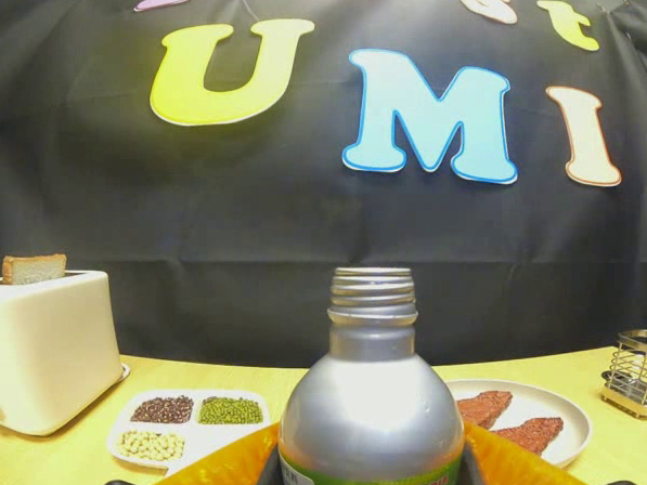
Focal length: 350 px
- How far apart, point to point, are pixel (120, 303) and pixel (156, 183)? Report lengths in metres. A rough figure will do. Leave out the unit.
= 0.24
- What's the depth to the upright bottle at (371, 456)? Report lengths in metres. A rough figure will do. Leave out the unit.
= 0.08
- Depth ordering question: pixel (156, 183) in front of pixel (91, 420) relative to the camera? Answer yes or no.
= No
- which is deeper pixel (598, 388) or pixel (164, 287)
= pixel (164, 287)
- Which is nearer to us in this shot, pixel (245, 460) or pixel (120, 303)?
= pixel (245, 460)
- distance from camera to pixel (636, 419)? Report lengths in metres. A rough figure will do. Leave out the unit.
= 0.23
